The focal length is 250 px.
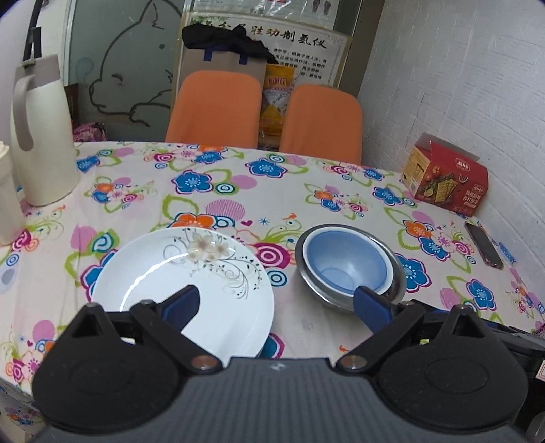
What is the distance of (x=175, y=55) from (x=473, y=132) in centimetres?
149.0

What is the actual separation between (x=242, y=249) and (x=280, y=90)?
1.228m

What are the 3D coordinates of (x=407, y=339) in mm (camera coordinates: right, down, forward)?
(43, 39, 73)

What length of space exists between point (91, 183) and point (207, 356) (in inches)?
18.72

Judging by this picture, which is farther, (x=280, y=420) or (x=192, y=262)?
(x=192, y=262)

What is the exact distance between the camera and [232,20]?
1.017m

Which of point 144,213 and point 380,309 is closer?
point 380,309

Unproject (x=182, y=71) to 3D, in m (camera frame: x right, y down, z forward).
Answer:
(-0.498, -0.779, 1.033)

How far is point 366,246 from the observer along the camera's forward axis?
326 millimetres

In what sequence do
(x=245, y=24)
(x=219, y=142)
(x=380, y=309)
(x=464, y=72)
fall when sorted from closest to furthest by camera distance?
(x=380, y=309)
(x=464, y=72)
(x=219, y=142)
(x=245, y=24)

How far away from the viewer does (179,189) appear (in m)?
0.417

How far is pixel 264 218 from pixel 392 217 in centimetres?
27.3

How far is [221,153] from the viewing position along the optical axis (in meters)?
0.556

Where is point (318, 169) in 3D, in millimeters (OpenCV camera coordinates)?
(90, -137, 595)

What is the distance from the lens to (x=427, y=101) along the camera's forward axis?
2.611ft

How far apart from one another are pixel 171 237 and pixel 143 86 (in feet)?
4.783

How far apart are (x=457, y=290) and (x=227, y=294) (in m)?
0.372

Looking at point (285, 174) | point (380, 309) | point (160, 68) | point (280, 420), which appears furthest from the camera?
point (160, 68)

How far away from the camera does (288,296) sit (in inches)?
11.49

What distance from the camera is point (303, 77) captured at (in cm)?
128.7

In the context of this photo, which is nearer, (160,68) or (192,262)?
(192,262)

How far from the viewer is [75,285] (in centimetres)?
22.3

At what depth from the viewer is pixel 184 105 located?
87.3 centimetres
